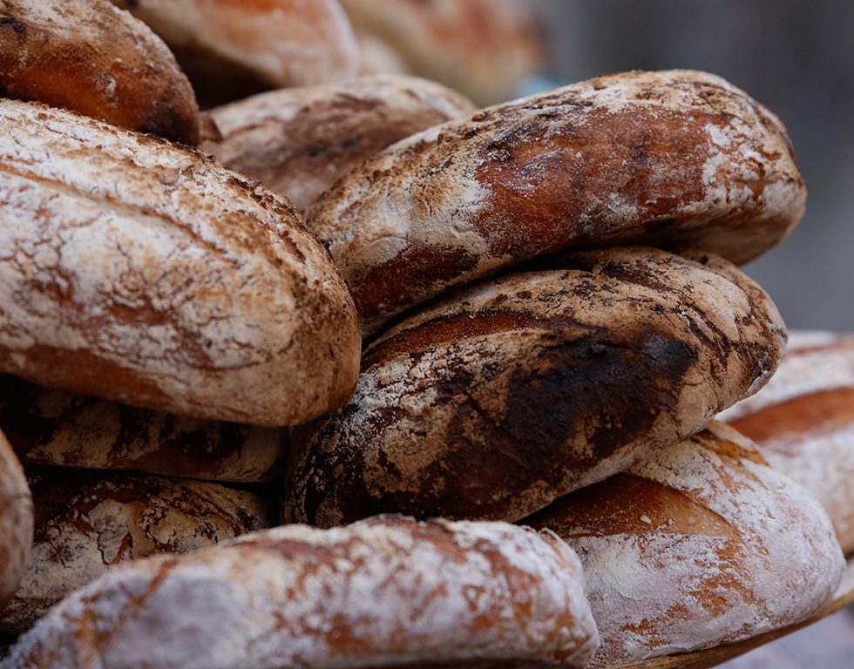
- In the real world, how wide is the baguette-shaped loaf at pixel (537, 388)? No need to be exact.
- approximately 10 cm
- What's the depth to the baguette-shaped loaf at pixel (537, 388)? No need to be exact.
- approximately 57 cm
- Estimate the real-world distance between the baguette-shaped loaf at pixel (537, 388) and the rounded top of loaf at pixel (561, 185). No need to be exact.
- approximately 10 cm
